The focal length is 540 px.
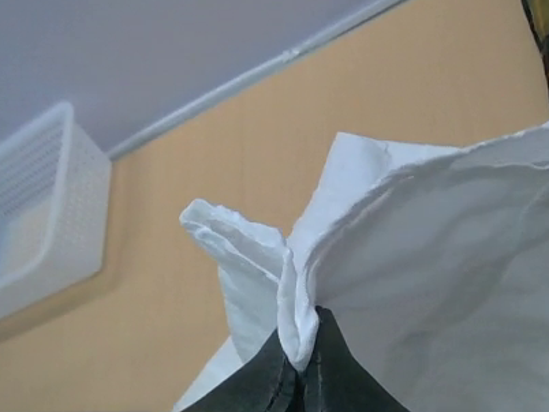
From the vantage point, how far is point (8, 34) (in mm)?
665

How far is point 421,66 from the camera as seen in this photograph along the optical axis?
0.548 meters

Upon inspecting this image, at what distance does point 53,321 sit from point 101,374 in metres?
0.146

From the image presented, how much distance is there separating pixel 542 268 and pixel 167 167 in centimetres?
57.4

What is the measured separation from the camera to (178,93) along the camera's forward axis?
747 millimetres

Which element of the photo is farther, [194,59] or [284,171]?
[194,59]

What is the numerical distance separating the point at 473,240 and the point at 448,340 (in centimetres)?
5.2

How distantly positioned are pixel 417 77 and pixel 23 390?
0.623 metres

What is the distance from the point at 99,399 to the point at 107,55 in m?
0.409

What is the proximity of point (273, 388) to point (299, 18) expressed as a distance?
0.615m

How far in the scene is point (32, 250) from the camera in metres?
0.856

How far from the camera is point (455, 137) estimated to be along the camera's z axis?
48.6cm

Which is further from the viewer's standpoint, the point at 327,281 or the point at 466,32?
the point at 466,32

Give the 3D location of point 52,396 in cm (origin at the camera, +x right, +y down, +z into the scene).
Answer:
(-27.3, 23.6, 67.5)

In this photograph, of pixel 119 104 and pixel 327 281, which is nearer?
pixel 327 281

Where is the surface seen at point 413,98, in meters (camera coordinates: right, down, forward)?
(0.138, -0.106, 0.535)

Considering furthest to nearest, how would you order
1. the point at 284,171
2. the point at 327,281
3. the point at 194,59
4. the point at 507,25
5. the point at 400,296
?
the point at 194,59 → the point at 284,171 → the point at 507,25 → the point at 400,296 → the point at 327,281

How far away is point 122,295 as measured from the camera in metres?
0.676

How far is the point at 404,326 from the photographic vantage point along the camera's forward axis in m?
0.203

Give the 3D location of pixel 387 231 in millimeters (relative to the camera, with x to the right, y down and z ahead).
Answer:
(37, 8, 173)

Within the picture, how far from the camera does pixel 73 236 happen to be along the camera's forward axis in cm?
71.4

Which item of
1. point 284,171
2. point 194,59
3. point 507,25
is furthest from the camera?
point 194,59

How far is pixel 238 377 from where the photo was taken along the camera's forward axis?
0.096 metres
